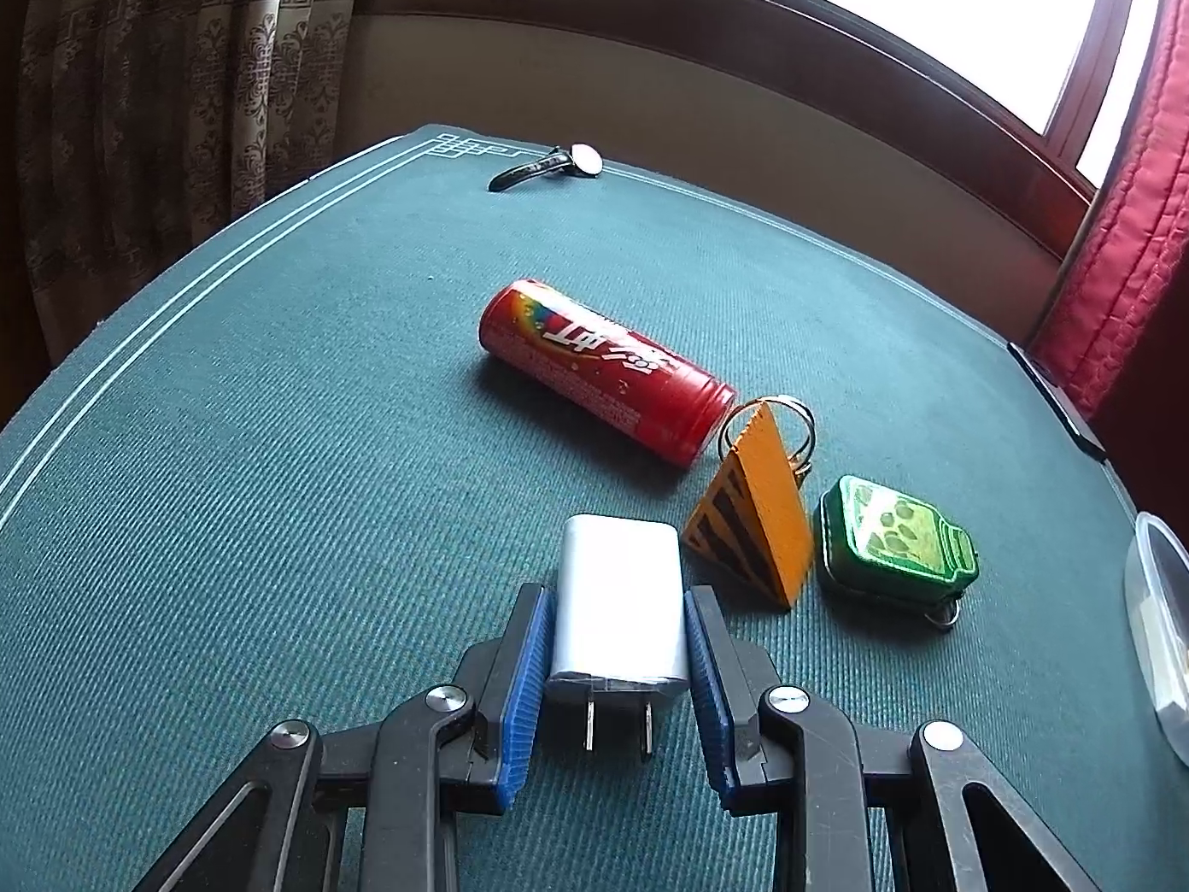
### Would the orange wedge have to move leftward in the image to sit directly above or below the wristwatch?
yes

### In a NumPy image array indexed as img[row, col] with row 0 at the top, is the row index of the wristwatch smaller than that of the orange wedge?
yes

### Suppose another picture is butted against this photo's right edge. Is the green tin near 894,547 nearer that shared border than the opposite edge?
yes

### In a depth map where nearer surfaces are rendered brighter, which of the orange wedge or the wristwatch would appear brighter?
the orange wedge

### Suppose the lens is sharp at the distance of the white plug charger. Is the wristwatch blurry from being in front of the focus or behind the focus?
behind the focus

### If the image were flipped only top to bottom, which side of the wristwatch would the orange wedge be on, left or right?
right

